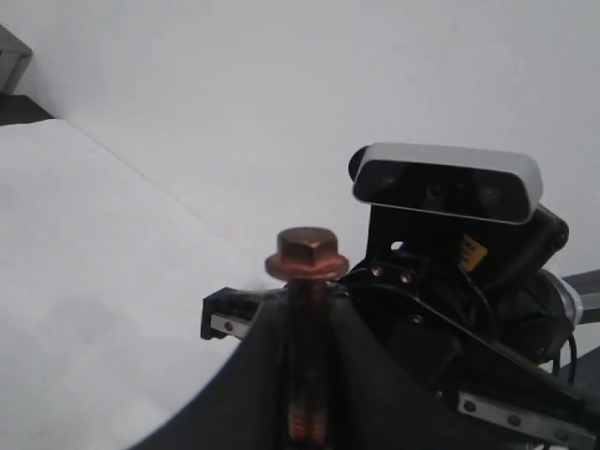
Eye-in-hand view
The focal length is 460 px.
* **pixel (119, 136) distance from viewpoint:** 0.684 m
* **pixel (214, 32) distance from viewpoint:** 0.612 m
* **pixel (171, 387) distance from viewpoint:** 0.446 m
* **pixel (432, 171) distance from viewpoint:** 0.191 m
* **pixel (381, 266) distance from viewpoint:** 0.199 m
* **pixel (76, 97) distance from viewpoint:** 0.689 m
